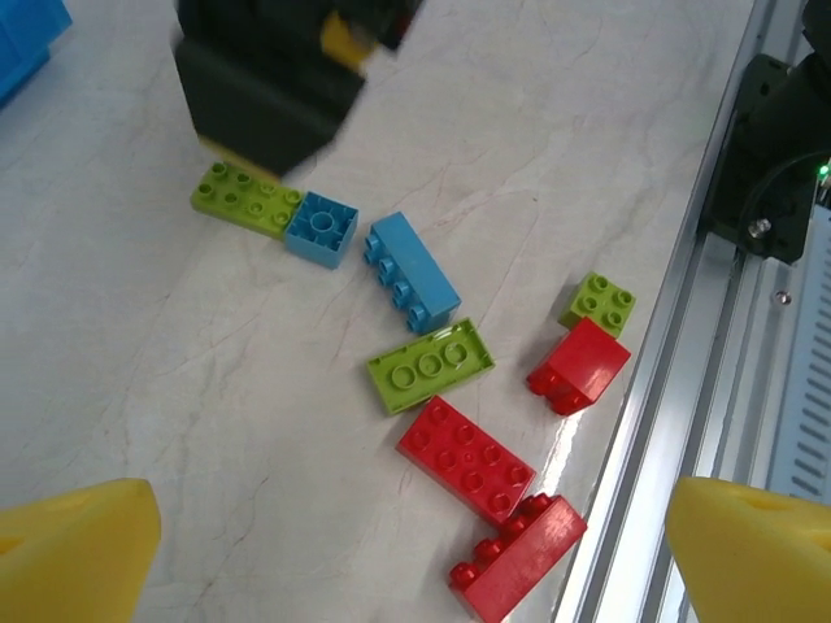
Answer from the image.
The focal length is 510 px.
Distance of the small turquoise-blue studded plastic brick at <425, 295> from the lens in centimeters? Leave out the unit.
26.7
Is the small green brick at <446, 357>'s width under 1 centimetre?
No.
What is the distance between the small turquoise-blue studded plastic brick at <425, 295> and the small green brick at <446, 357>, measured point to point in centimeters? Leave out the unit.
3.7
